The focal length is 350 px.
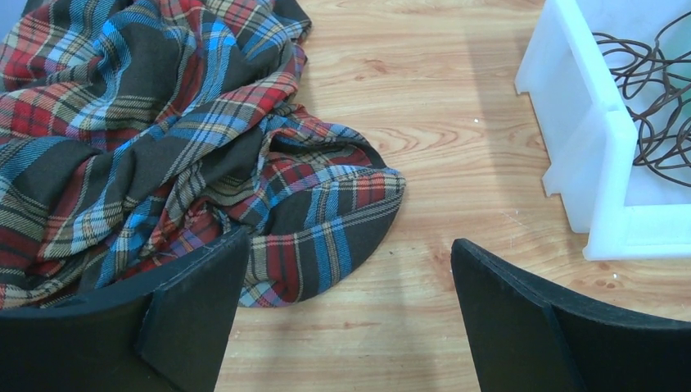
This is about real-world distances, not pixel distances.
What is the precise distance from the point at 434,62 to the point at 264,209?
0.193 metres

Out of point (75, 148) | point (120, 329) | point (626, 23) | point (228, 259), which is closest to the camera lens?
point (120, 329)

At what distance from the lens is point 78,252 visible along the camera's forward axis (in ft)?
0.593

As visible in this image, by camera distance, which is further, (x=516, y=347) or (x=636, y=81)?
(x=636, y=81)

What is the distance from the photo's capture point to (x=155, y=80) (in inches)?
8.53

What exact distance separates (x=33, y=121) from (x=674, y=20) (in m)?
0.412

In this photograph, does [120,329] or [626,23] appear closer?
[120,329]

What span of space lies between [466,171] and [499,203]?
3.1 centimetres

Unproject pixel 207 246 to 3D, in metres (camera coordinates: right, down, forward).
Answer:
(-0.049, 0.018, 0.127)

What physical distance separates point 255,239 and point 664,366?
0.619 feet

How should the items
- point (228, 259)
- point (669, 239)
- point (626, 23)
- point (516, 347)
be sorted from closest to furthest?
point (516, 347), point (228, 259), point (669, 239), point (626, 23)

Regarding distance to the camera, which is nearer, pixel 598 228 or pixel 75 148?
pixel 598 228

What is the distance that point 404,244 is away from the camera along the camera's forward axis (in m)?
0.222

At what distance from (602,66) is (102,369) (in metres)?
0.227

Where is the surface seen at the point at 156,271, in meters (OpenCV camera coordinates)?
(-0.054, 0.021, 0.100)

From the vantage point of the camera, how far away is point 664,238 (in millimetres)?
169

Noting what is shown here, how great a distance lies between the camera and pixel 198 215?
19.9 cm

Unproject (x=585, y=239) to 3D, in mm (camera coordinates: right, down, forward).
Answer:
(146, 27, 210)

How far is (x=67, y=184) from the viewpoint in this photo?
18.8 cm

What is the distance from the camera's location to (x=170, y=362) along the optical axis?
0.089m

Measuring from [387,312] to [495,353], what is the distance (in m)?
0.105

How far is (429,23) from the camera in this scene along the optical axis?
0.324 metres

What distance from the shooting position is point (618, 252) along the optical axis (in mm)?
173
